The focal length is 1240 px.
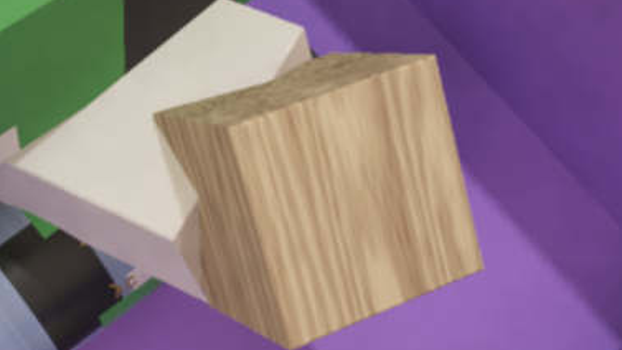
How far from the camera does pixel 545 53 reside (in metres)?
0.46

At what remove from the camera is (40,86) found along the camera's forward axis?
34.1cm

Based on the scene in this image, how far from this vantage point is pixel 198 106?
352mm

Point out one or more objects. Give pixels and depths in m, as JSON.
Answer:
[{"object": "cube", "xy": [325, 193], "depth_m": 0.321}]

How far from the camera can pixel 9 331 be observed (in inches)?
15.53

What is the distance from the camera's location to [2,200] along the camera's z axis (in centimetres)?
41.2

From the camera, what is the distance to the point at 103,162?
0.36 m
